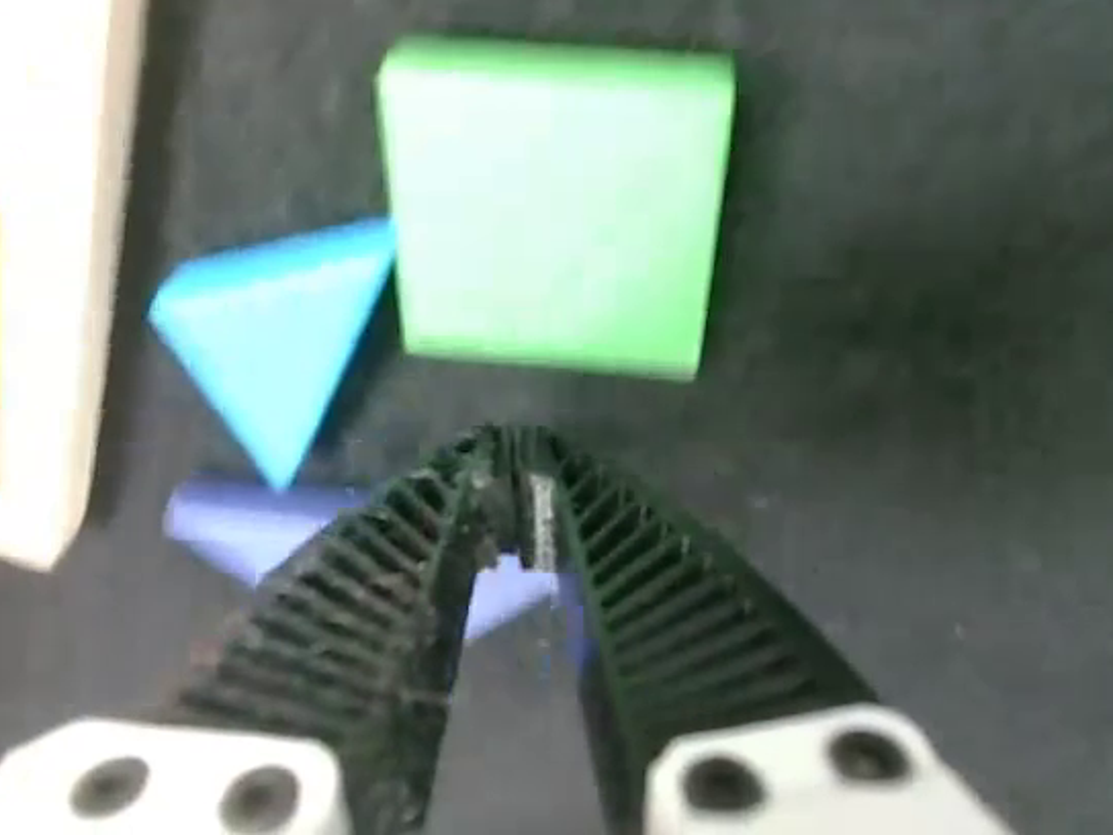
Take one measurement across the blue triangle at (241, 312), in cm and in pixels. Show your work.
Real span ~ 2.5 cm
Edge pixels: (168, 278), (346, 361)
Span in the image = sqrt((346 - 168)**2 + (361 - 278)**2) = 196 px
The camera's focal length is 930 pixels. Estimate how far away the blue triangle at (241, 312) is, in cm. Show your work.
Depth = focal length * real span / span in the image = 930 * 2.5 / 196 = 11.9 cm
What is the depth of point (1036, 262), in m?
0.11
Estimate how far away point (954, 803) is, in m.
0.07
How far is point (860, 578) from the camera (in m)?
0.14
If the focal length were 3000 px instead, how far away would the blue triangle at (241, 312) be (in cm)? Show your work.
Depth = focal length * real span / span in the image = 3000 * 2.5 / 196 = 38.3 cm
